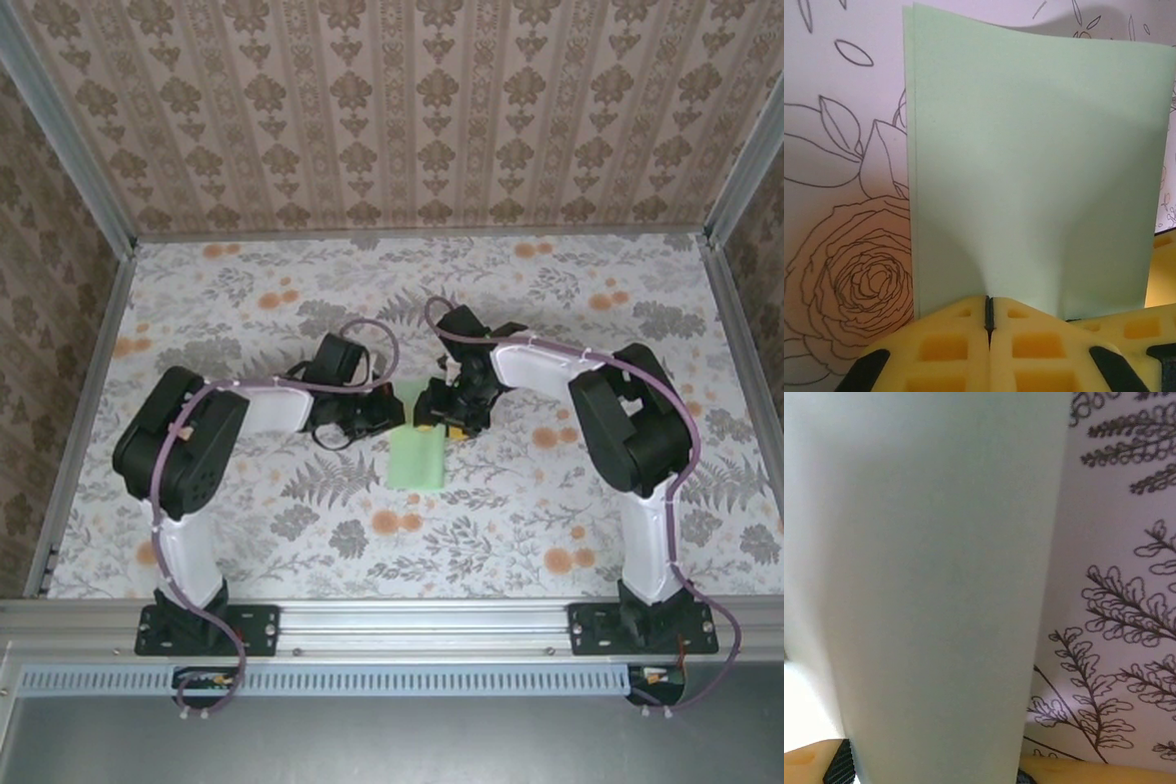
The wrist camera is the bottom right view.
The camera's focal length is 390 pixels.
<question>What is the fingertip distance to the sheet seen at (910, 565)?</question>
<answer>5.0 centimeters.</answer>
